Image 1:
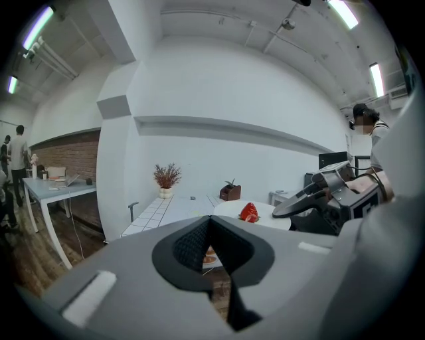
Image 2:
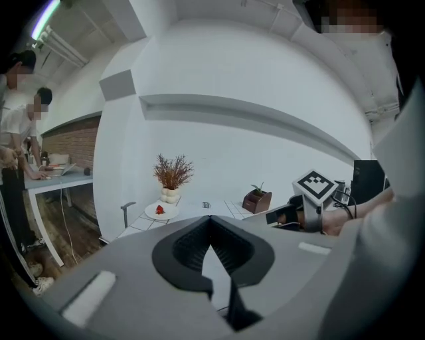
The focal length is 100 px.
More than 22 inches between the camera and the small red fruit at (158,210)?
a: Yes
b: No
b
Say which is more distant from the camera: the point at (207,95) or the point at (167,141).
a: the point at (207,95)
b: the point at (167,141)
b
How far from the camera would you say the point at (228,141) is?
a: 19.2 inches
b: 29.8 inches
b
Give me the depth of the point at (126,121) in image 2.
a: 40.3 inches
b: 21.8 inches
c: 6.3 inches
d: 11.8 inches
b
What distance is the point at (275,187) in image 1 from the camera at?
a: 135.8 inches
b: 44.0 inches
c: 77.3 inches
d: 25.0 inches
b
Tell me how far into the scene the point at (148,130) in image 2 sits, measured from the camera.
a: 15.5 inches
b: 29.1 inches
b
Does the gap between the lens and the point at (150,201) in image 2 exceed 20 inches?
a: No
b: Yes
b
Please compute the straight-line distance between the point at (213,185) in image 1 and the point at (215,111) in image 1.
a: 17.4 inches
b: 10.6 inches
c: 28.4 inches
c
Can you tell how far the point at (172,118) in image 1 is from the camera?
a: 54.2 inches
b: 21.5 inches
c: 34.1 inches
c
